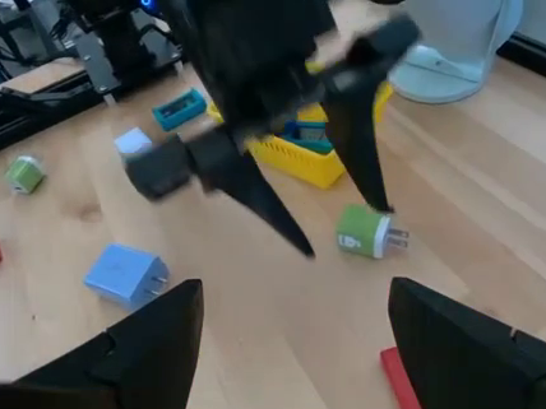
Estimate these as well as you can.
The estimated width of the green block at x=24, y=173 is 40mm.
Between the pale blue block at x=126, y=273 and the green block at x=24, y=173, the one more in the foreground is the pale blue block.
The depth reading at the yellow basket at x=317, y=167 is 375mm.
